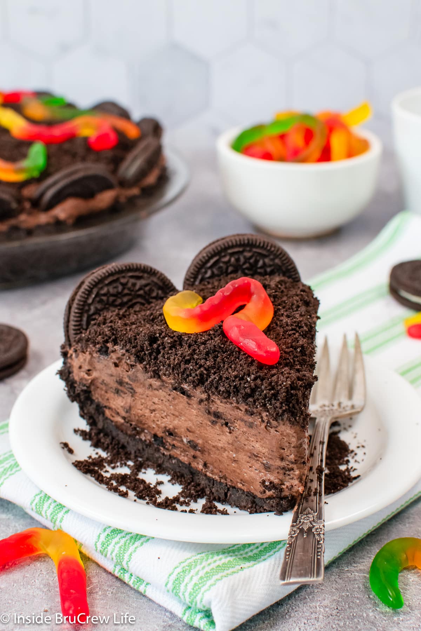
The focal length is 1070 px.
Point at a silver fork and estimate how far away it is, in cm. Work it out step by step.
Location: (312, 495)
Edges: (297, 582), (345, 336)
Size in the image = √((345 − 297)² + (582 − 336)²) = 251 px
Physical size ≈ 9.3 cm
Distance from the camera = focal length × physical size ÷ size in the image = 1070 × 9.3 ÷ 251 = 39.6 cm
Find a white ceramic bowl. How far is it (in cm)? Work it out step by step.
Location: (297, 189)
Edges: (222, 187), (373, 190)
Size in the image = √((373 − 222)² + (190 − 187)²) = 151 px
Physical size ≈ 8.9 cm
Distance from the camera = focal length × physical size ÷ size in the image = 1070 × 8.9 ÷ 151 = 63.1 cm
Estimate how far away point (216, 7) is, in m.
0.87
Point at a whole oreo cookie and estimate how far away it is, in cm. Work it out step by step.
Location: (240, 259)
Edges: (190, 264), (289, 257)
Size in the image = √((289 − 190)² + (264 − 257)²) = 99 px
Physical size ≈ 4.4 cm
Distance from the camera = focal length × physical size ÷ size in the image = 1070 × 4.4 ÷ 99 = 47.6 cm
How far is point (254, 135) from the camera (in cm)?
64.7
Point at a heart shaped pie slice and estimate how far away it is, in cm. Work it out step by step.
Location: (200, 369)
Edges: (100, 269), (304, 477)
Size in the image = √((304 − 100)² + (477 − 269)²) = 291 px
Physical size ≈ 11.4 cm
Distance from the camera = focal length × physical size ÷ size in the image = 1070 × 11.4 ÷ 291 = 41.9 cm
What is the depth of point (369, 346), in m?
0.53
